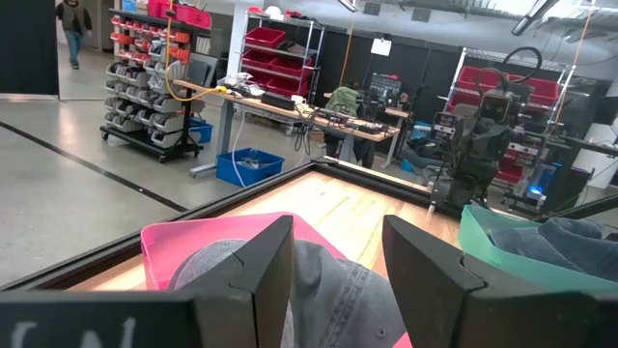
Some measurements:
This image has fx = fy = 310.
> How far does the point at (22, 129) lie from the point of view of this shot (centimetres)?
294.0
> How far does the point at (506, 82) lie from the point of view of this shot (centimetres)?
57.5
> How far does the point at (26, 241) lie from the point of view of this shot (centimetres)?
157.2
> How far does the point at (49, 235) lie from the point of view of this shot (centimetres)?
164.6
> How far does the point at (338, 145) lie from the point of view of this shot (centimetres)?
324.8
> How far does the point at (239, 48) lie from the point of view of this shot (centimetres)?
425.9
